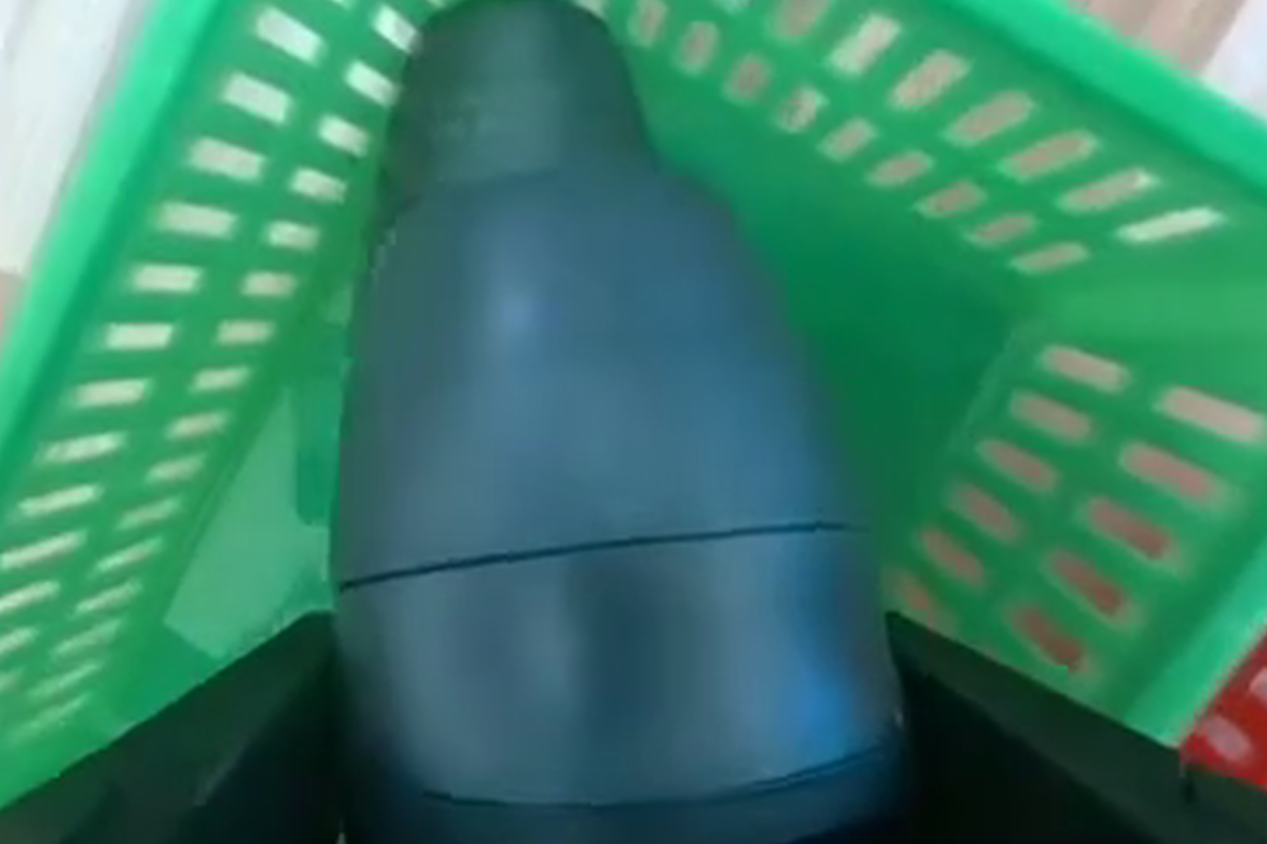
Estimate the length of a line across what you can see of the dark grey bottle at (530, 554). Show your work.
Actual size: about 4.0 cm
Edges: (335, 570), (865, 527)
Size in the image = sqrt((865 - 335)^2 + (570 - 527)^2) = 532 px
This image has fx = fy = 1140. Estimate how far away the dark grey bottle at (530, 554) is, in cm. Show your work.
Distance from the camera = focal length * actual size / size in the image = 1140 * 4.0 / 532 = 8.6 cm
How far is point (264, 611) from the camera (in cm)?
16.4
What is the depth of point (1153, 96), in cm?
9.1
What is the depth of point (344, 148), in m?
0.13
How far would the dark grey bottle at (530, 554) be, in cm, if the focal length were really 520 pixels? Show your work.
Distance from the camera = focal length * actual size / size in the image = 520 * 4.0 / 532 = 3.9 cm
